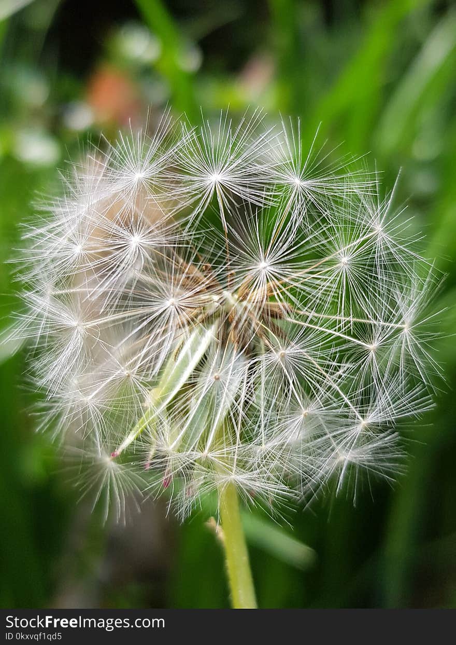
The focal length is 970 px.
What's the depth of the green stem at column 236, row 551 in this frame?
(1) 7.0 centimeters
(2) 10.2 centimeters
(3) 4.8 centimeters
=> 2
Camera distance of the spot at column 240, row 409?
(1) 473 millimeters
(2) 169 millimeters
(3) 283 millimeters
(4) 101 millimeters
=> 4
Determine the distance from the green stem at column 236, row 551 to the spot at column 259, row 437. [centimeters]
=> 1.2 centimeters.
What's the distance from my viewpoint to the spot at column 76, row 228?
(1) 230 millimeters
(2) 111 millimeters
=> 2
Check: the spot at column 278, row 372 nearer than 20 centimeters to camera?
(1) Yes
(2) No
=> 1
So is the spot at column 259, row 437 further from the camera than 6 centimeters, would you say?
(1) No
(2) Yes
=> 2
